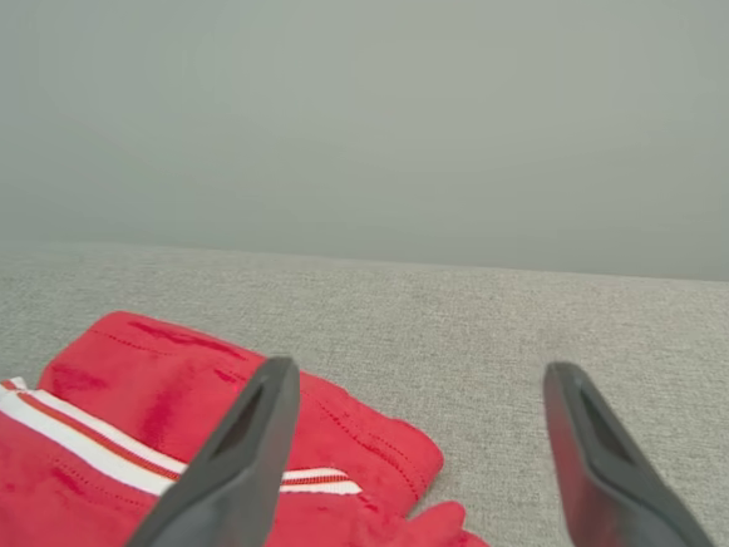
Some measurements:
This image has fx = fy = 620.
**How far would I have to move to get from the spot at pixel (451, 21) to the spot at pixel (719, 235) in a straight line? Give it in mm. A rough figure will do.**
~319 mm

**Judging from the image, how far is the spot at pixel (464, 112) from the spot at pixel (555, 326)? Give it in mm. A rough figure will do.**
Around 300 mm.

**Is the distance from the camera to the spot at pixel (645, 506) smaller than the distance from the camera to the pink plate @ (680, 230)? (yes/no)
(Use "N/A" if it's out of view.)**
N/A

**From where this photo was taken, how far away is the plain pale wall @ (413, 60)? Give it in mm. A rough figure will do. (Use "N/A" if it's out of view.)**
Somewhere near 556 mm.

